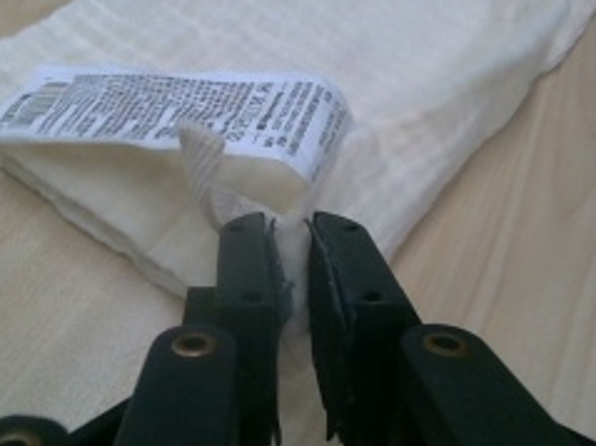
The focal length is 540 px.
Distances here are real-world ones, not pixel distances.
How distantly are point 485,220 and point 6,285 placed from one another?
0.416 ft

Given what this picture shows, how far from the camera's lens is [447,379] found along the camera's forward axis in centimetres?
6.5

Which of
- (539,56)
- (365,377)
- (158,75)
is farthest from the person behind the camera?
(539,56)

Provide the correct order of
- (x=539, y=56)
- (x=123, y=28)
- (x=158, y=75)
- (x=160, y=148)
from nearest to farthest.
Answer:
(x=160, y=148) < (x=158, y=75) < (x=123, y=28) < (x=539, y=56)

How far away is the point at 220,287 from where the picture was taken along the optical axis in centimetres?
7.8

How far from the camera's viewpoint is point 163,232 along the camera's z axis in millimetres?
106

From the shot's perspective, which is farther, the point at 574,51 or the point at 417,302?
the point at 574,51

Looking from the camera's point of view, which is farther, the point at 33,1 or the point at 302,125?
the point at 33,1

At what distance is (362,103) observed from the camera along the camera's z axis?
16.7 centimetres

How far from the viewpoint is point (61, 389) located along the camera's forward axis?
10.8cm

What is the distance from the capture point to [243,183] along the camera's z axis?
0.352ft

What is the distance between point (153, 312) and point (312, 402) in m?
0.04

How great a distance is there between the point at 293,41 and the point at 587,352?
12.4 centimetres

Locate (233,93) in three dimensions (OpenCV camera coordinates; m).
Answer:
(-0.016, -0.031, 0.129)

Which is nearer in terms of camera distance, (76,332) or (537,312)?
(76,332)

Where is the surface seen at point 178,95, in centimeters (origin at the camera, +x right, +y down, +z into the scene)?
(-2.9, -3.0, 12.6)

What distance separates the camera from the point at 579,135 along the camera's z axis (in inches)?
7.43

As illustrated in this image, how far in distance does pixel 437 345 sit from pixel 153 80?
96 mm

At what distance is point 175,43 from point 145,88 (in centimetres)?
4.6

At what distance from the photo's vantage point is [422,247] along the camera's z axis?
148 mm

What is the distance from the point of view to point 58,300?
0.389 feet

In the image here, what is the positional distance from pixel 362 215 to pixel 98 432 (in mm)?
77

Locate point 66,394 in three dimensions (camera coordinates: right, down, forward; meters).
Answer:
(-0.048, 0.036, 0.108)
